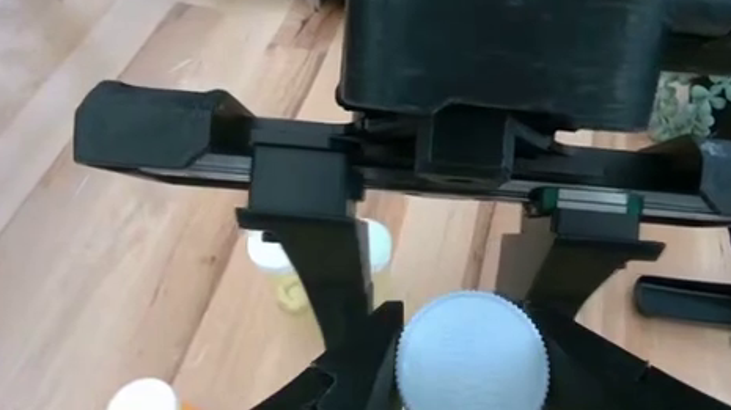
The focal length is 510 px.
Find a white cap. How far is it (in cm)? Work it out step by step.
Position in the image: (472, 351)
Opposite edges: (396, 372), (547, 372)
Size in the image = 547 - 396 = 151 px
Real size ~ 2.5 cm
Depth = focal length * real size / size in the image = 510 * 2.5 / 151 = 8.4 cm
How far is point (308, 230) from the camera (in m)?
0.12
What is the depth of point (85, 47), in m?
0.38
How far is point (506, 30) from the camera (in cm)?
7.3
